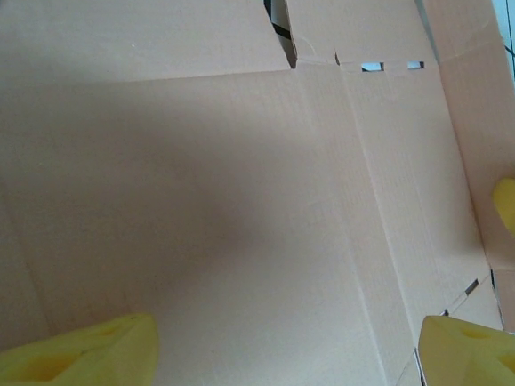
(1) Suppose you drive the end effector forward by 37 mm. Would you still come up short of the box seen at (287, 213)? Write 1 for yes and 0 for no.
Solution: 1
